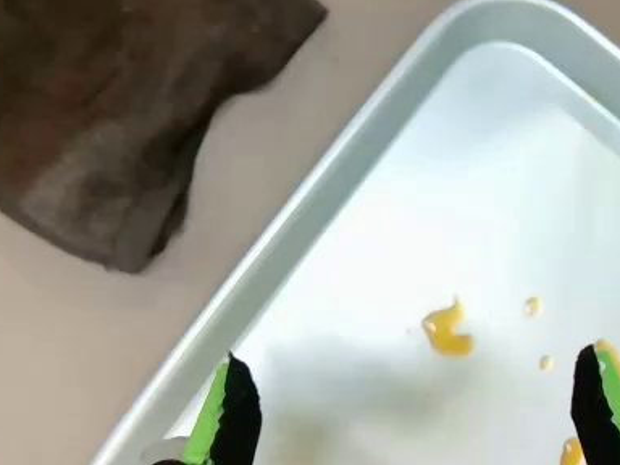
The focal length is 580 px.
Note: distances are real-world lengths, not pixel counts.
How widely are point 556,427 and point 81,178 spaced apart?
234 millimetres

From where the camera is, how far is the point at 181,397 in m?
0.232

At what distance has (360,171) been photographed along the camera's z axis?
0.248m

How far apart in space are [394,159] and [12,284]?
0.605 feet

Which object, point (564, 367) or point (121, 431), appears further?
point (564, 367)

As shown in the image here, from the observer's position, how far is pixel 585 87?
25.7cm

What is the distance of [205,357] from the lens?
0.755ft

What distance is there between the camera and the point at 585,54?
24.8 cm

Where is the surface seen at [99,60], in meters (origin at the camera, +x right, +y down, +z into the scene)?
(-0.096, -0.074, 0.245)

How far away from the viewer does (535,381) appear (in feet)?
0.802

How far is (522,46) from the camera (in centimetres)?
25.7

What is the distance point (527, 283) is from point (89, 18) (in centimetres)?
23.4

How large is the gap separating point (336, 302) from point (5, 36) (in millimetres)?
201

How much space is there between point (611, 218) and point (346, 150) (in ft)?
0.430

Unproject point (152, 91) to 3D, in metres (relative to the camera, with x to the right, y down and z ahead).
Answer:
(-0.068, -0.058, 0.239)

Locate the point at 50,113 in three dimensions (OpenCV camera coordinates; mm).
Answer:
(-116, -50, 241)

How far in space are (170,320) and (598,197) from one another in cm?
20.2

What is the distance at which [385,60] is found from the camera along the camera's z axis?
0.857ft

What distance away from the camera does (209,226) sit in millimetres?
253

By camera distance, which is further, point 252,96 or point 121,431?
point 252,96
